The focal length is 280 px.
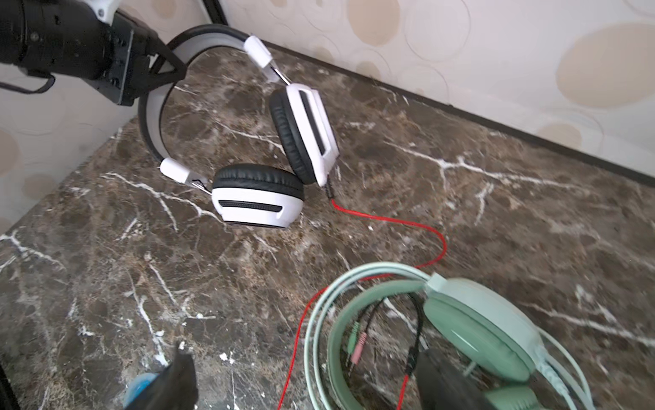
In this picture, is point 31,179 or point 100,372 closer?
point 100,372

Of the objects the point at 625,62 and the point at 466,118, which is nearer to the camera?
the point at 625,62

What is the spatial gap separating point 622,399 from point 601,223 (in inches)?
7.22

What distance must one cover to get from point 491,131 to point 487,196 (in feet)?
0.372

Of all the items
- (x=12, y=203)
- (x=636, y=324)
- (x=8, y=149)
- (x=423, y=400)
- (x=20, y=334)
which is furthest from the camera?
(x=12, y=203)

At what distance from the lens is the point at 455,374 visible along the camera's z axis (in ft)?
0.277

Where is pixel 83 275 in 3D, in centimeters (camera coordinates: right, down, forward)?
(-39.3, 10.6, 43.3)

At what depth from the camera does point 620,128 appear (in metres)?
0.408

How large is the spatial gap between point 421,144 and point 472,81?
0.128 meters

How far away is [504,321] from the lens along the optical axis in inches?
10.04

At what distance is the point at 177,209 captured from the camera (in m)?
0.469

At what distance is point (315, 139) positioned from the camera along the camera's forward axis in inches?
10.66

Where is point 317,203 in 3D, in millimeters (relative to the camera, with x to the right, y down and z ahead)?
(-17, -2, 443)

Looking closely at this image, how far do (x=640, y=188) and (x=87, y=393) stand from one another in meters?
0.762

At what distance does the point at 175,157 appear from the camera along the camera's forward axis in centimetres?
52.5

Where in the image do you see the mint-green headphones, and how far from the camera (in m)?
(478, 326), 0.258 m

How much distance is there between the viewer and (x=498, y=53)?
0.428 metres

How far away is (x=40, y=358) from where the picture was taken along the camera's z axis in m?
0.382
